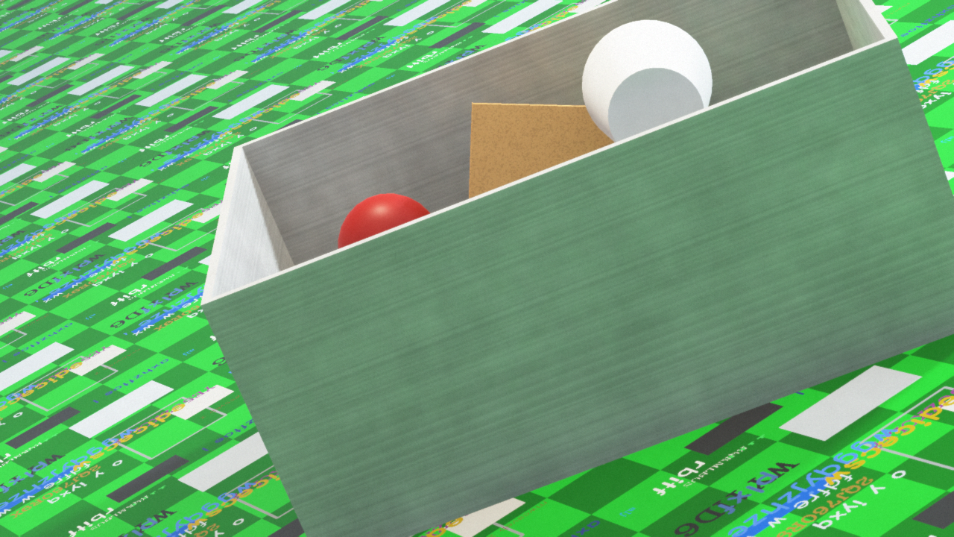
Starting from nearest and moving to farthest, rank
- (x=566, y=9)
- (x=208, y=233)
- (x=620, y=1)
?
(x=620, y=1) < (x=208, y=233) < (x=566, y=9)

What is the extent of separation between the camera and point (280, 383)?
1.480 meters

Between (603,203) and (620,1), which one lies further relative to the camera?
(620,1)

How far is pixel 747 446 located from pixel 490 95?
14.85 inches

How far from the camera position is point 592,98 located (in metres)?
1.544

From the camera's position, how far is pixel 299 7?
113.74 inches

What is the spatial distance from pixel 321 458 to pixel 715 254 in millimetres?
245

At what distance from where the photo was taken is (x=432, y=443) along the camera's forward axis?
1.494 m

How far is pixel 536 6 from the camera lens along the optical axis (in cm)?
250.1

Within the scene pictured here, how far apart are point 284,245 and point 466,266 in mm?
323

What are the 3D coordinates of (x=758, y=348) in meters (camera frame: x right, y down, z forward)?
(0.154, 0.044, 1.480)

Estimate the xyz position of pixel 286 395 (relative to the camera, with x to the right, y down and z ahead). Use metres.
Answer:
(-0.105, 0.070, 1.482)

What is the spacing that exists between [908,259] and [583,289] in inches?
6.97

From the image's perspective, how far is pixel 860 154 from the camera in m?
1.445

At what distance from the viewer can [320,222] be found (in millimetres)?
1759

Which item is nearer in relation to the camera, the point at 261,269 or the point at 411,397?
the point at 411,397

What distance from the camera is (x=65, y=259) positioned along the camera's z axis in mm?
2325
